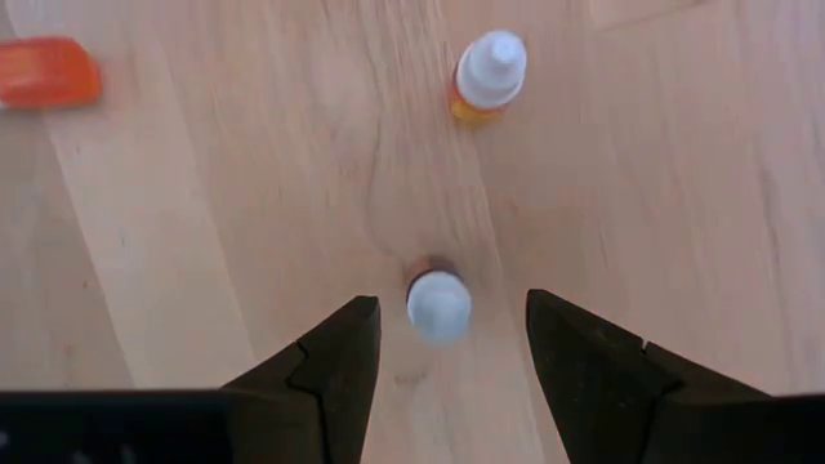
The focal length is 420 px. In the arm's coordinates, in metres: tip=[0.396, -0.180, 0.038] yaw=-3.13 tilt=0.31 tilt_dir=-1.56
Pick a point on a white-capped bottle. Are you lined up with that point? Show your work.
White-capped bottle: at (438, 306)
Spot straight below the gripper: (454, 305)
Offset right in the picture ≈ -0.004 m
Offset up in the picture ≈ 0.000 m
Picture right, in the arm's axes = (cos(yaw), sin(yaw)) = (cos(-3.13), sin(-3.13)) = (-1.000, -0.012)
Picture up, in the arm's axes = (-sin(yaw), cos(yaw)) = (0.012, -1.000)
Move = offset right · picture right + offset up · picture up = -0.004 · (-1.000, -0.012) + 0.000 · (0.012, -1.000) = (0.004, 0.000) m
Target = tip + move = (0.396, -0.180) + (0.004, 0.000) = (0.400, -0.180) m
Length of the move = √(0.004² + 0.000²) = 0.004 m
Lined up (within 0.02 m)? 0.004 < 0.02, so yes
